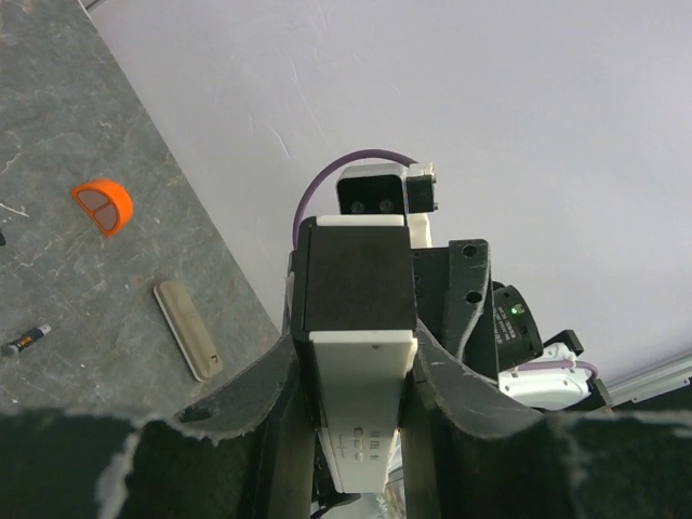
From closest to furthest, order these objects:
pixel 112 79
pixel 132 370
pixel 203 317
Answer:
pixel 132 370 < pixel 203 317 < pixel 112 79

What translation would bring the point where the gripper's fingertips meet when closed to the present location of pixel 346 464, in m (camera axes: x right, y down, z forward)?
(-0.004, 0.046, -0.001)

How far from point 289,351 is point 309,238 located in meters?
0.028

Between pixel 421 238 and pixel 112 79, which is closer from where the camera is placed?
pixel 421 238

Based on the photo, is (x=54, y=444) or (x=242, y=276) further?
(x=242, y=276)

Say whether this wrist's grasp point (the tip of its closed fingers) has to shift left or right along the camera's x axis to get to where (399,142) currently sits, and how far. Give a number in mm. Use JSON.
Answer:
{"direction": "right", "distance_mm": 85}

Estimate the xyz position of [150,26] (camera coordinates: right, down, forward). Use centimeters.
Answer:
(-32.3, -38.6, 78.3)

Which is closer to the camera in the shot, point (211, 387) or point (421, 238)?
point (421, 238)

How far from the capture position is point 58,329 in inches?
17.23

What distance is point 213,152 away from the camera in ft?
2.681

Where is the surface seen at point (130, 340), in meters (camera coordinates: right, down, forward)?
(-0.232, 0.087, 0.510)

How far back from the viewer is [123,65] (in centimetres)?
79.9

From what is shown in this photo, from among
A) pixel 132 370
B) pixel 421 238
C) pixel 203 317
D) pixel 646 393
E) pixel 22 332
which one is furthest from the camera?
pixel 646 393

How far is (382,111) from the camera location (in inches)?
30.11

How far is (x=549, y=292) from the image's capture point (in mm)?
798

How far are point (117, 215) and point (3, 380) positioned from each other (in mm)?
222

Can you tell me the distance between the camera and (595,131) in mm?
723

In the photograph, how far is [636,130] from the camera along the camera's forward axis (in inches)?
28.05

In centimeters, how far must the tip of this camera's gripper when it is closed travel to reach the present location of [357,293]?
6.2

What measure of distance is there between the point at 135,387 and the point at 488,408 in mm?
488

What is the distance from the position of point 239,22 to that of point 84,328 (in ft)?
1.801

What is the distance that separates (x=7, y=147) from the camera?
48.1 centimetres

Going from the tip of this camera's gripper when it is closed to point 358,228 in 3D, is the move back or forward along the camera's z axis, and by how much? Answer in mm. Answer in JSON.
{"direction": "back", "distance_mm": 54}

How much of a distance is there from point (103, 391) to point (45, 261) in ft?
0.453

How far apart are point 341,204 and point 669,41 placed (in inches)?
26.88

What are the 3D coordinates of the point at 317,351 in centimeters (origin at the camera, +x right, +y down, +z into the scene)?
(-0.5, 1.7, 8.8)

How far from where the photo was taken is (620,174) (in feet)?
2.405
